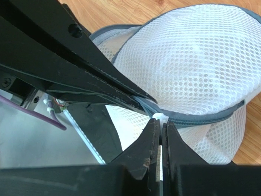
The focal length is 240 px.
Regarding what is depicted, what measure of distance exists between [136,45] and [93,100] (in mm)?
60

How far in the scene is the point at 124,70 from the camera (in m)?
0.20

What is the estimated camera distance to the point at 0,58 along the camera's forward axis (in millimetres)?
128

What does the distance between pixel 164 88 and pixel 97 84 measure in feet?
0.16

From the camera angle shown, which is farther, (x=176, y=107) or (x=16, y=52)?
(x=176, y=107)

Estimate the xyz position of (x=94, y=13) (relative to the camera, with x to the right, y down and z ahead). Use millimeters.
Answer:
(-69, -166, 488)

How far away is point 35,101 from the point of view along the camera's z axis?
0.20 meters

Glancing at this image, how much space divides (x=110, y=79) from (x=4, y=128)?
23.32 inches

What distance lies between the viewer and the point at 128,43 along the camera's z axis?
21.9 cm

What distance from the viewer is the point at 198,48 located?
7.35 inches

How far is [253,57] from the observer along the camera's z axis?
0.17 m

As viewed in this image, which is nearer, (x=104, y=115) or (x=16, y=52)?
(x=16, y=52)

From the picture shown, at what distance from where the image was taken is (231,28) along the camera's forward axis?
0.19 metres

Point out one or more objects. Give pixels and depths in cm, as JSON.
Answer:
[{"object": "bag", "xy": [202, 61], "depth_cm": 17.9}]

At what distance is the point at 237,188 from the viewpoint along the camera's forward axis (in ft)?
0.10

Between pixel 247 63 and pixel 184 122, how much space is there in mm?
68

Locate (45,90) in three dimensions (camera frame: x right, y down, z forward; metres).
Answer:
(-0.061, -0.005, 0.185)

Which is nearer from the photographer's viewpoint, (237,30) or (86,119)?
(237,30)
